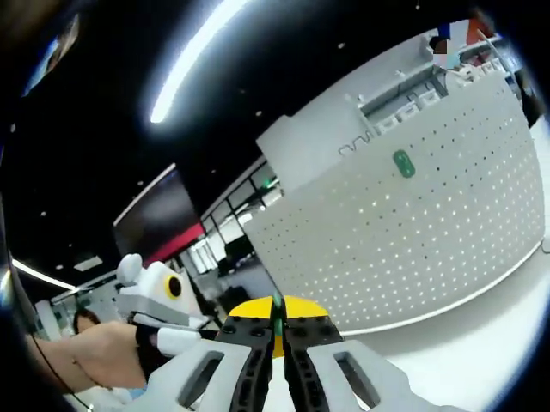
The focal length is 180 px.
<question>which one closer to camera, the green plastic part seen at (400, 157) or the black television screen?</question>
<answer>The nearer to the camera, of the green plastic part seen at (400, 157) and the black television screen, is the green plastic part.</answer>
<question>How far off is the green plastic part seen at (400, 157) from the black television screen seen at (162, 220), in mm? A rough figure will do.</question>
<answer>The vector from the black television screen seen at (162, 220) to the green plastic part seen at (400, 157) has a length of 818mm.</answer>
